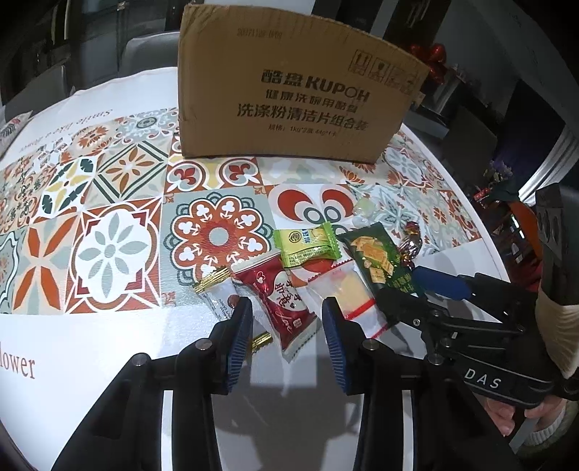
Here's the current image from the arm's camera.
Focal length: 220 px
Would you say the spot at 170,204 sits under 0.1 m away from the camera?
No
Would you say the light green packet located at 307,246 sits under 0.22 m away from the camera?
Yes
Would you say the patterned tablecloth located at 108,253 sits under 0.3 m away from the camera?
Yes
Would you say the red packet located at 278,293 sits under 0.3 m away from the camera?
Yes
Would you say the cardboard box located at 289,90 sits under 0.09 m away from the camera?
No
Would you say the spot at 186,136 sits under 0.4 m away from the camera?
Yes
